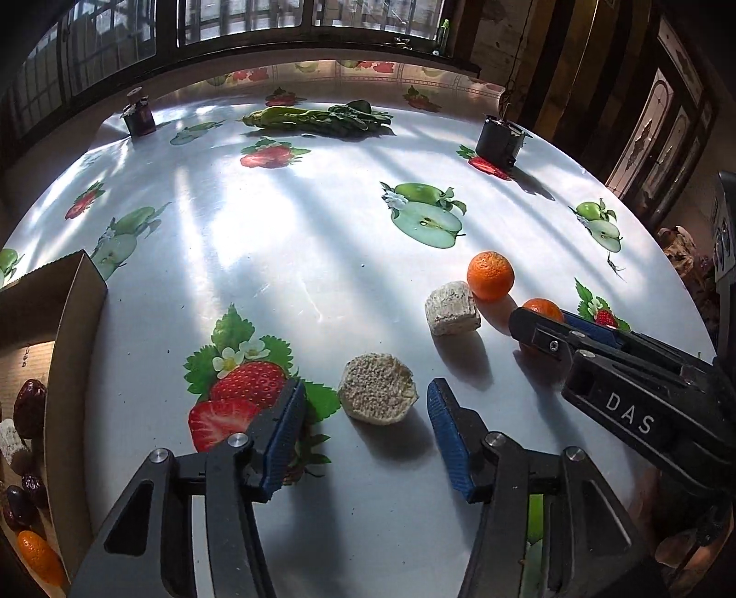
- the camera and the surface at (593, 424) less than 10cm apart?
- No
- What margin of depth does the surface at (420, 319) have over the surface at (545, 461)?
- 9cm
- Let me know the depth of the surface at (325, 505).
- 10cm
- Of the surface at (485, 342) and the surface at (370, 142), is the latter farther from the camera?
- Yes
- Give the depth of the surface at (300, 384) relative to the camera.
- 11cm
